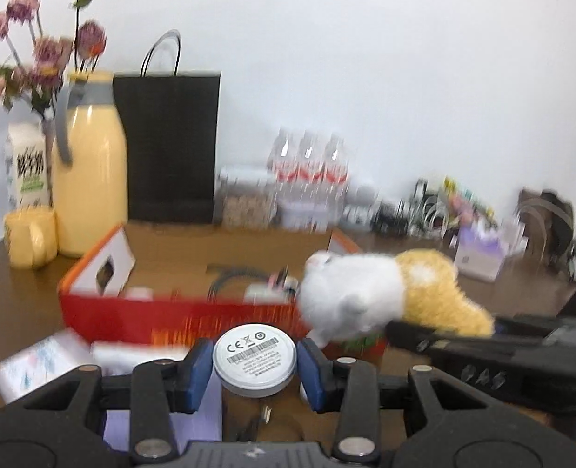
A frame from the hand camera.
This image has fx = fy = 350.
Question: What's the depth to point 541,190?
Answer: It's 1.116 meters away.

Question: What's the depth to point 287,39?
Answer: It's 0.747 meters away.

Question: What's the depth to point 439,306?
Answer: It's 0.199 meters away.

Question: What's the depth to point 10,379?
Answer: It's 0.177 meters away.

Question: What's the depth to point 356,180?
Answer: It's 0.853 meters away.

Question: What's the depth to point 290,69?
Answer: It's 0.772 meters away.

